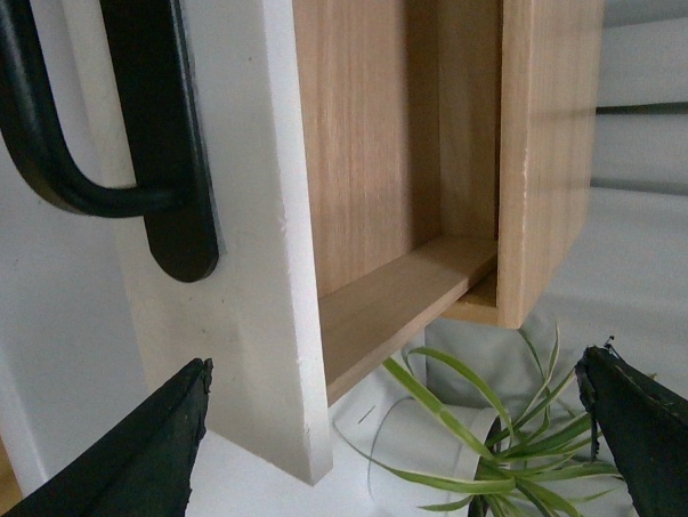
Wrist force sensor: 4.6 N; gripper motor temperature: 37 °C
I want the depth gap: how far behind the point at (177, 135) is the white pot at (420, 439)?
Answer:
0.420 m
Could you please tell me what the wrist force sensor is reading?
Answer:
The wrist force sensor is reading 4.6 N.
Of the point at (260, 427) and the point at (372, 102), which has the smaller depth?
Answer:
The point at (260, 427)
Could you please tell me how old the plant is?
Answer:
I'm sorry, but I can't tell the plant's age from this photo.
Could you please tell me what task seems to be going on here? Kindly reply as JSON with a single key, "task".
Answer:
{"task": "opening or closing a drawer"}
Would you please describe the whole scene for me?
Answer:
The view looks sideways at an open wooden drawer with a white front and a black handle. A plant with long, thin green leaves sits in a white pot nearby, with pale surfaces around it. Two dark gripper fingers reach in from the bottom corners of the photo.
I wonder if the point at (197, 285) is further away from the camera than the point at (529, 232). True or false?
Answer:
False
